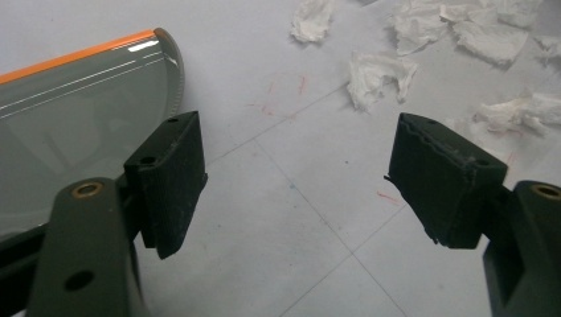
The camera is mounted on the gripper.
How much distance separates the camera from the surface at x=277, y=271? Answer in millimetres.

about 146 mm

quick check: the surface at x=291, y=32 or the surface at x=129, y=245 closer to cam?

the surface at x=129, y=245

How much farther than the surface at x=28, y=210 is the surface at x=242, y=12 from the camera? Answer in millimetres.

about 101 mm

Is distance camera to the surface at x=89, y=90 smaller than 100 mm? True or false?

false

Give me the range from the camera to the surface at x=537, y=118. Answer in millimetres.

about 202 mm

